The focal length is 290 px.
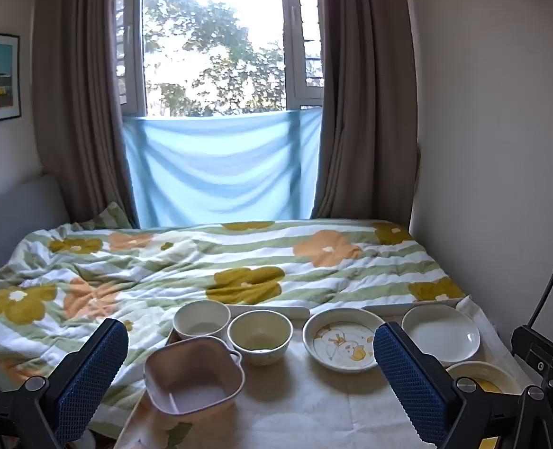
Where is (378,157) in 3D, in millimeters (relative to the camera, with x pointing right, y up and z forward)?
(571, 375, 1523)

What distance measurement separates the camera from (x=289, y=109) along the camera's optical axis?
1.579 m

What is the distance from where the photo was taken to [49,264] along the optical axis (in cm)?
92.1

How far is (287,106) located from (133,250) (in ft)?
3.716

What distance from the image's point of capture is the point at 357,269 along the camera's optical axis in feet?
3.606

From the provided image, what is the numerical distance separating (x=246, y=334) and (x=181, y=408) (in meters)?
0.183

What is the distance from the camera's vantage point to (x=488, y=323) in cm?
44.7

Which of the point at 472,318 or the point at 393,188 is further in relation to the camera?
the point at 393,188

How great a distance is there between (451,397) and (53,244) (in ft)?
4.636

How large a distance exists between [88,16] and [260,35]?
3.302 ft

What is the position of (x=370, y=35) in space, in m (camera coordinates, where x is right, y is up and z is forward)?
(0.512, 1.000, 1.244)

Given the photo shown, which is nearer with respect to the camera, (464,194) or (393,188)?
(464,194)

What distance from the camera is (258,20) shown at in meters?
1.389

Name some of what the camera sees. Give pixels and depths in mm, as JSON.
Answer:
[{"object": "pink square bowl", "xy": [194, 381], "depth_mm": 427}, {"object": "cream bowl", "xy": [260, 336], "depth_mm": 514}, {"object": "cloth-covered table", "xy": [300, 447], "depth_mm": 317}, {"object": "plain white plate", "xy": [440, 334], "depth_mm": 514}, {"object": "flowered quilt", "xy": [205, 267], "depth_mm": 1124}, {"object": "duck-print deep plate", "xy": [342, 339], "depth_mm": 527}]

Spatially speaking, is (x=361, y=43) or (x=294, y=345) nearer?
(x=294, y=345)

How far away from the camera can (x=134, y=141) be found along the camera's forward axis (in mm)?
1531

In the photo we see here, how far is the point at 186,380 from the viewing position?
0.428 meters

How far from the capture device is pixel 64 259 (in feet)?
3.207
